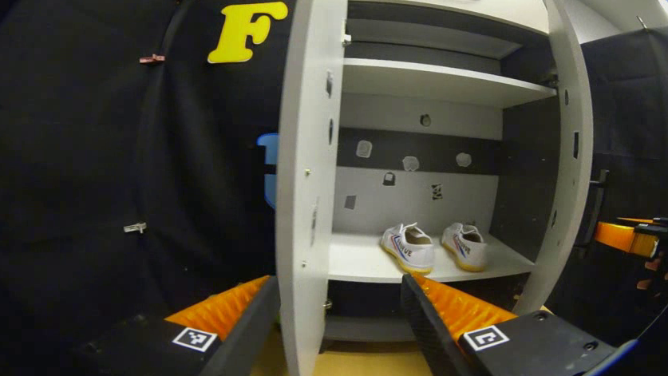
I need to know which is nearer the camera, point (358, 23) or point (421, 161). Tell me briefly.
Between point (421, 161) and point (358, 23), the nearer to the camera turns out to be point (358, 23).
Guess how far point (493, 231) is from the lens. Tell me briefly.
Point (493, 231) has a depth from the camera of 647 mm.
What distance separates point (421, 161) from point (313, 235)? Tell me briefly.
Point (313, 235) lies at a distance from point (421, 161) of about 500 mm.
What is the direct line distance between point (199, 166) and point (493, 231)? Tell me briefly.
The segment joining point (199, 166) and point (493, 231) has a length of 1008 mm.
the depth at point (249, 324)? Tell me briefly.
The camera is separated from point (249, 324) by 99 mm.
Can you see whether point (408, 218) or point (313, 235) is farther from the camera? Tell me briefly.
From the camera's viewpoint, the farther of point (408, 218) and point (313, 235) is point (408, 218).
